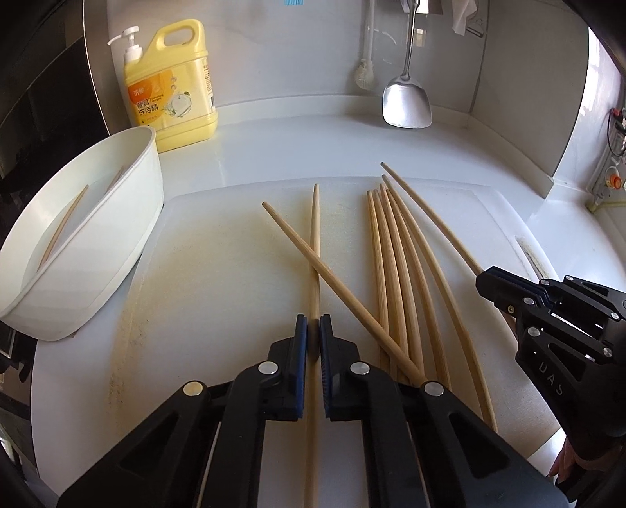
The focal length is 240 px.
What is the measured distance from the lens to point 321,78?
34.2 cm

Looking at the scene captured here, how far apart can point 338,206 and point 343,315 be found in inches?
3.86

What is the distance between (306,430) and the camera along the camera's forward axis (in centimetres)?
9.7

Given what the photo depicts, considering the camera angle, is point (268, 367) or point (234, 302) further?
point (234, 302)

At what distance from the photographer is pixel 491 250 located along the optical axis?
6.67 inches

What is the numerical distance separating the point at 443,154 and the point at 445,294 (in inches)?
10.57

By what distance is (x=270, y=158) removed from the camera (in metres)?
0.269

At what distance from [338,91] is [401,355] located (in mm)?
446

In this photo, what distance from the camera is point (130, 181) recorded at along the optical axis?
0.439 feet

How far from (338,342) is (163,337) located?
11.1 centimetres

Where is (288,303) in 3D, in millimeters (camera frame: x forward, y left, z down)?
(142, 15, 25)

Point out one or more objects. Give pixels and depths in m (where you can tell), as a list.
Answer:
- yellow dish-soap bottle [172, 90]: 0.239 m
- white brush [366, 74]: 0.325 m
- white cutting board [204, 274]: 0.155 m
- crossing chopstick [333, 285]: 0.143 m
- white oval bin [78, 242]
- metal spatula [407, 102]: 0.313 m

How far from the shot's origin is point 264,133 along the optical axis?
1.072 feet

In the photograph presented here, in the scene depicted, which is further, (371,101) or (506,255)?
(371,101)

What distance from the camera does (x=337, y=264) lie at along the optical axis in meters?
0.159

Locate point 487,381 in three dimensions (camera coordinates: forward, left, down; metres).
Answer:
(0.104, -0.106, 0.074)

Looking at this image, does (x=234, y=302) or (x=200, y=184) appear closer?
(x=234, y=302)

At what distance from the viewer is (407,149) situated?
29.8 centimetres
